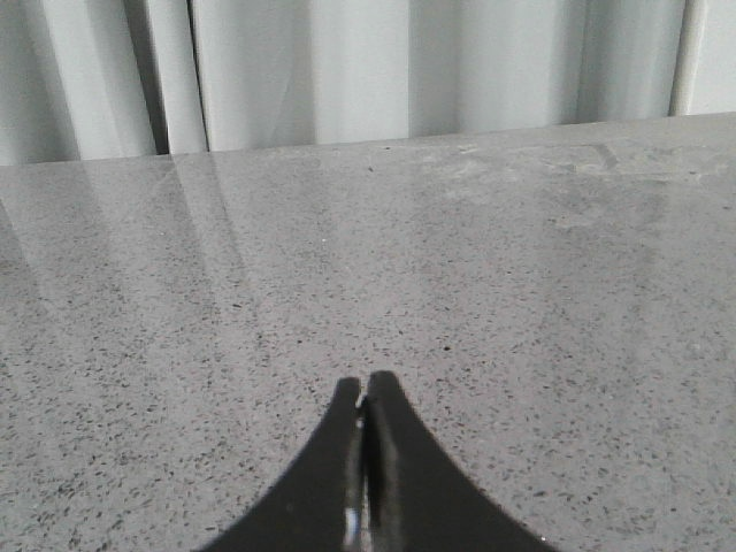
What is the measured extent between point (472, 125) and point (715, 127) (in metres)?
0.252

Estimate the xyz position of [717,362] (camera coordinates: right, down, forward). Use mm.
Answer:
(155, 44, 252)

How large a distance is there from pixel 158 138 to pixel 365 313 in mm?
460

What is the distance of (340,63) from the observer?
63.1 cm

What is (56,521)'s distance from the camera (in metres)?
0.200

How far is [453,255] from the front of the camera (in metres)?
0.369

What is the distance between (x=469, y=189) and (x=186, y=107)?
33.8cm

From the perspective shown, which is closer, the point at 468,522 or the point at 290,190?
the point at 468,522

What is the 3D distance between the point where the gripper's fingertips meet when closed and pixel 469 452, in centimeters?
11.3

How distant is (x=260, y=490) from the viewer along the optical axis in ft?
0.674

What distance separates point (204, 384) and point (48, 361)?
0.090 metres

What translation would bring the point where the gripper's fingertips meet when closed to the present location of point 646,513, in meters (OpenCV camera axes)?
(0.089, 0.050, 0.070)

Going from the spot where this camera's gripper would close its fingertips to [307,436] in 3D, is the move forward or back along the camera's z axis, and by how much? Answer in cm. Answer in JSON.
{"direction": "forward", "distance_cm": 11.2}

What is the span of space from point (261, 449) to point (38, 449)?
0.304 feet

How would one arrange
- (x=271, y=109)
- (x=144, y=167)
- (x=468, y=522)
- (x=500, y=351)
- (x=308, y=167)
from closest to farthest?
(x=468, y=522)
(x=500, y=351)
(x=308, y=167)
(x=144, y=167)
(x=271, y=109)

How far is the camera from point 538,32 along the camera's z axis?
2.052 feet

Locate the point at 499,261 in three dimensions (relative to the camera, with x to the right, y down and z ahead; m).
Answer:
(0.085, -0.001, 0.355)

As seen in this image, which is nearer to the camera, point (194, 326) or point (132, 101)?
point (194, 326)

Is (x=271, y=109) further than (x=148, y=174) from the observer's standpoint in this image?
Yes

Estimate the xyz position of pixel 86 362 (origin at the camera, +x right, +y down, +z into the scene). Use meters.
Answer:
(-0.139, 0.050, 0.286)

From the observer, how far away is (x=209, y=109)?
2.074 ft

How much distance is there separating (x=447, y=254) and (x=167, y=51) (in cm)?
41.0

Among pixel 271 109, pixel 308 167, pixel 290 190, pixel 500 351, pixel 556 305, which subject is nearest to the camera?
pixel 500 351

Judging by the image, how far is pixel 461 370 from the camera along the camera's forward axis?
0.847ft

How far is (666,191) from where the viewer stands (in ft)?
1.456

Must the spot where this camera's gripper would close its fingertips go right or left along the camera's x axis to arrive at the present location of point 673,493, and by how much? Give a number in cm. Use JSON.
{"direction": "right", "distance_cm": 10.1}

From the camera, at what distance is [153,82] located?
24.99 inches
